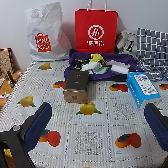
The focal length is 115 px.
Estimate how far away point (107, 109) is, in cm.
39.3
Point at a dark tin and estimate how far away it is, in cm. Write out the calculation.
Pixel: (76, 86)
Endpoints: (65, 86), (87, 87)
Apparent size = sqrt((87 - 65)**2 + (87 - 86)**2) = 22 px
Physical size ~ 7.9 cm
Depth = focal length * physical size / apparent size = 115 * 7.9 / 22 = 41.3 cm
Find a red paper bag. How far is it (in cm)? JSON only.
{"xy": [96, 29], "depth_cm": 59.2}
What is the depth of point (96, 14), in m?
0.543
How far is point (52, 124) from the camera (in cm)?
32.0
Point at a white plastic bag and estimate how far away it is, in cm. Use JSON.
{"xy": [45, 35], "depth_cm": 49.8}
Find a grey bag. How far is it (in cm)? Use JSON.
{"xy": [126, 42], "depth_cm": 65.4}
